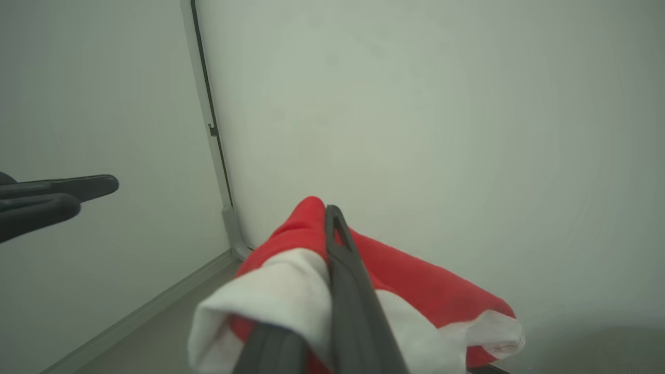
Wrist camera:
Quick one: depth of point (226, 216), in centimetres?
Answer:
85.8 cm
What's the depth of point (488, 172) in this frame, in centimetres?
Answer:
40.6 cm
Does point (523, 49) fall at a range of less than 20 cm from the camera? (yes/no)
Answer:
no
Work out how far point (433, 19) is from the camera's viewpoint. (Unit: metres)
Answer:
0.369 m
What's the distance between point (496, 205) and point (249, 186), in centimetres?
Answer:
66.1 cm
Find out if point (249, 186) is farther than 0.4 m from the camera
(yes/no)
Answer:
yes
